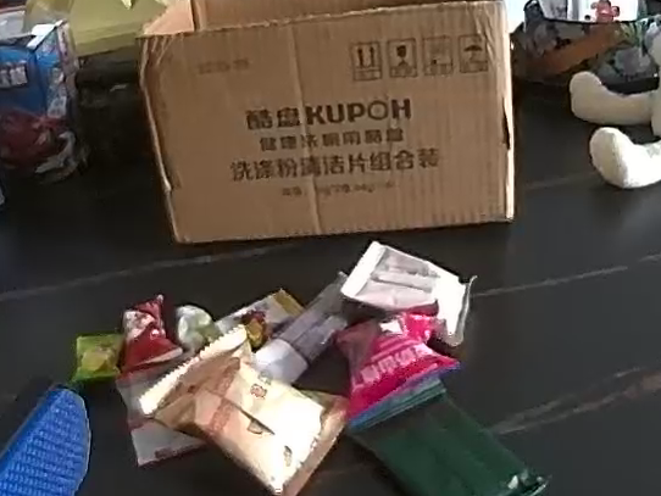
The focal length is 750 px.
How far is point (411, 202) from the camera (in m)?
0.490
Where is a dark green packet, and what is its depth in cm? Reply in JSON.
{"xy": [450, 471], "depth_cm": 30.3}
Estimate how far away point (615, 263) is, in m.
0.452
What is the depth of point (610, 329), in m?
0.395
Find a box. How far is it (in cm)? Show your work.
Location: (326, 111)
Edges: (148, 124), (510, 90)
Apparent size = √((510 − 148)² + (124 − 90)²) = 364 px
Actual size ≈ 23.0 cm
Distance = focal length × actual size / apparent size = 750 × 23.0 / 364 = 47.4 cm
